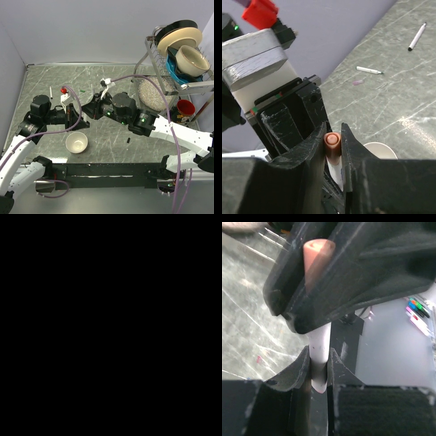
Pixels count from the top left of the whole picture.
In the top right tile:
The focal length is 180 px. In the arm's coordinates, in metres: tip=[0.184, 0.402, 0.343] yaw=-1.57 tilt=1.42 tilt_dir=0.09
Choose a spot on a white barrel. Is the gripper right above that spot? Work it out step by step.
White barrel: pixel (337, 169)
Going straight down, the gripper lands at: (417, 176)
Offset right in the image ≈ -0.006 m
Offset up in the image ≈ -0.031 m, ignoring height (the point only appears above the landing spot because of the viewpoint)
Image right, in the arm's axes = (cos(yaw), sin(yaw)) = (cos(-1.57), sin(-1.57)) = (0.001, -1.000)
Image up, in the arm's axes = (-sin(yaw), cos(yaw)) = (1.000, 0.001)
Move = offset right × image right + offset up × image up = -0.006 × (0.001, -1.000) + (-0.031) × (1.000, 0.001) = (-0.031, 0.006) m
New position = tip + move = (0.184, 0.402) + (-0.031, 0.006) = (0.153, 0.408) m
Distance to move = √((-0.031)² + 0.006²) = 0.032 m
Lined up (within 0.02 m)? 0.032 ≥ 0.02, so no
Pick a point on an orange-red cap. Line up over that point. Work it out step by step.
Orange-red cap: pixel (332, 142)
Going straight down, the gripper lands at: (417, 176)
Offset right in the image ≈ 0.014 m, ignoring height (the point only appears left of the landing spot because of the viewpoint)
Offset up in the image ≈ -0.021 m, ignoring height (the point only appears above the landing spot because of the viewpoint)
Image right, in the arm's axes = (cos(yaw), sin(yaw)) = (cos(-1.57), sin(-1.57)) = (0.001, -1.000)
Image up, in the arm's axes = (-sin(yaw), cos(yaw)) = (1.000, 0.001)
Move = offset right × image right + offset up × image up = 0.014 × (0.001, -1.000) + (-0.021) × (1.000, 0.001) = (-0.021, -0.014) m
New position = tip + move = (0.184, 0.402) + (-0.021, -0.014) = (0.163, 0.388) m
Distance to move = √((-0.021)² + (-0.014)²) = 0.025 m
Lined up before the move (within 0.02 m)? 0.025 ≥ 0.02, so no
